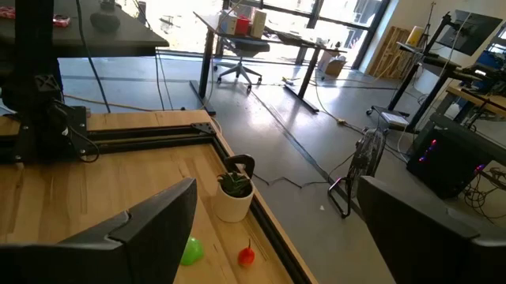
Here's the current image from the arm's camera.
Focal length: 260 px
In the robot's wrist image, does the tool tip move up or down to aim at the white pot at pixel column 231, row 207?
In image space, the end effector points at the white pot after moving down.
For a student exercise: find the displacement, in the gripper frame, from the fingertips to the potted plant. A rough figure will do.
My fingers reach the potted plant once I move 58 mm left, 218 mm down and 346 mm forward.
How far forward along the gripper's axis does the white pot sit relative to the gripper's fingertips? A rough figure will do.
Ignoring sideways offset, the white pot is ahead of the fingertips along the gripper's pointing direction by 335 mm.
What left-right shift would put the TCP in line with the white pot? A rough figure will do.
To line the gripper up with the white pot, it needs to move 64 mm left.
